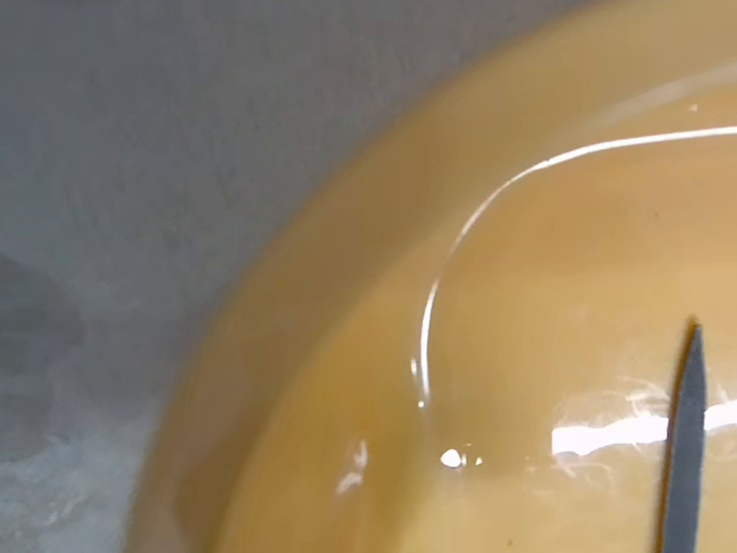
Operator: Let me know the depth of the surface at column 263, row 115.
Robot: Its depth is about 10.6 cm.
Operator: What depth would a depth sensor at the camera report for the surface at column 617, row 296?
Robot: The surface at column 617, row 296 sits about 10.4 cm away.
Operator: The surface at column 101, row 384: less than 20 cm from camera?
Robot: Yes.
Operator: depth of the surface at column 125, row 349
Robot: Roughly 12.1 cm.
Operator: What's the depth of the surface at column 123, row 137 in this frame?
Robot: 11.0 cm from the camera.
